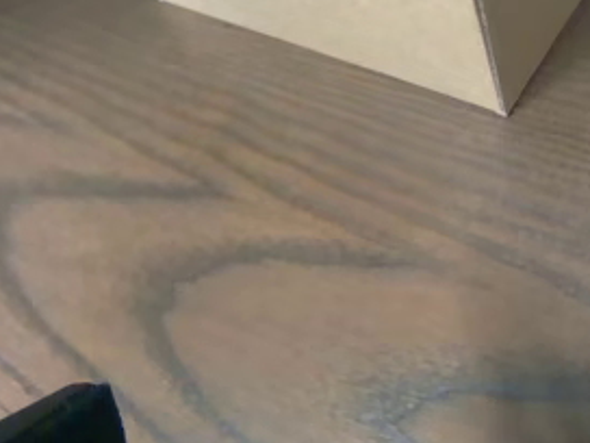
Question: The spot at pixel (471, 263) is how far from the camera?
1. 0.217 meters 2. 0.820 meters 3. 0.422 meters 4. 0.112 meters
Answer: 1.

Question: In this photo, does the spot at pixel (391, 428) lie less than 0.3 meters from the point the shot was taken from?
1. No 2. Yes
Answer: 2.

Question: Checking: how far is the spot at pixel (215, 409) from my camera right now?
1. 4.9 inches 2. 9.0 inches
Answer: 2.

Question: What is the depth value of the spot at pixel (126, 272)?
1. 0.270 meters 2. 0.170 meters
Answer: 1.

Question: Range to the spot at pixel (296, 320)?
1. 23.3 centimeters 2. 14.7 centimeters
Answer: 1.

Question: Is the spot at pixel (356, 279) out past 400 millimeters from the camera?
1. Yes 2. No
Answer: 2.

